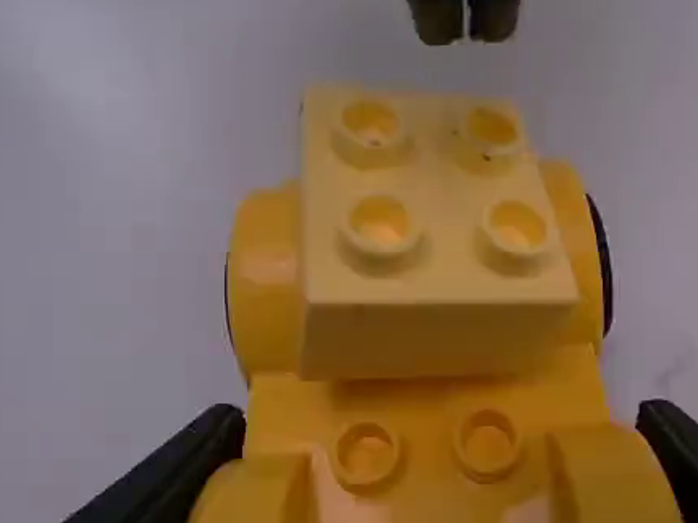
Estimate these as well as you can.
| gripper line-up move for the block located at (435, 271) | Left: 0 cm; up: 3 cm |
